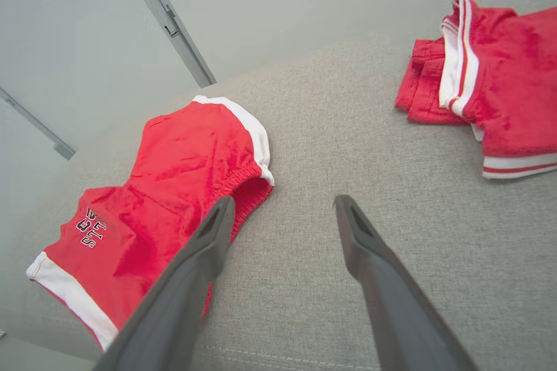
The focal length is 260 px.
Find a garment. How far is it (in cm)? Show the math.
Position in the image: (202, 154)
Edges: (72, 311), (250, 114)
Size in the image = √((250 - 72)² + (311 - 114)²) = 266 px
Physical size ≈ 29.3 cm
Distance from the camera = focal length × physical size / size in the image = 260 × 29.3 / 266 = 28.6 cm
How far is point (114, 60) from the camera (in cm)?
83.0
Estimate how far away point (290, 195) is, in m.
0.236
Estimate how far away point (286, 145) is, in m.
0.272
